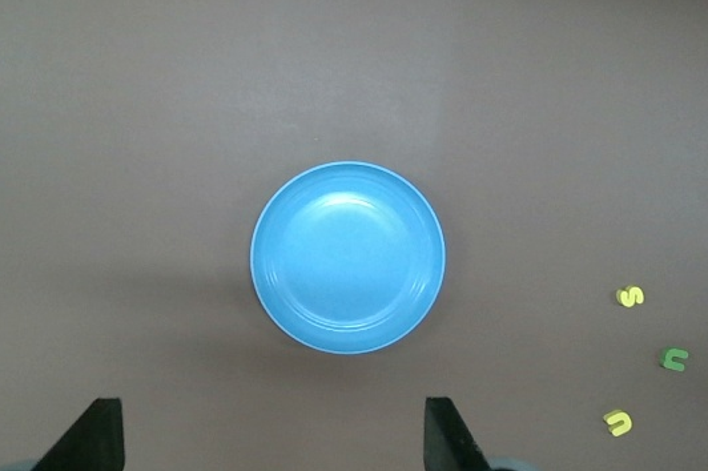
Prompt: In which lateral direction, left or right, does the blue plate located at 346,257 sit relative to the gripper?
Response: Right.

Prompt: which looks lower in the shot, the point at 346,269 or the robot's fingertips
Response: The robot's fingertips.

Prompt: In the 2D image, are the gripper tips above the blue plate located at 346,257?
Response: No.

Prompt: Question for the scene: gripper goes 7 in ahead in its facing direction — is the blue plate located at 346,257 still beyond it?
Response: Yes.

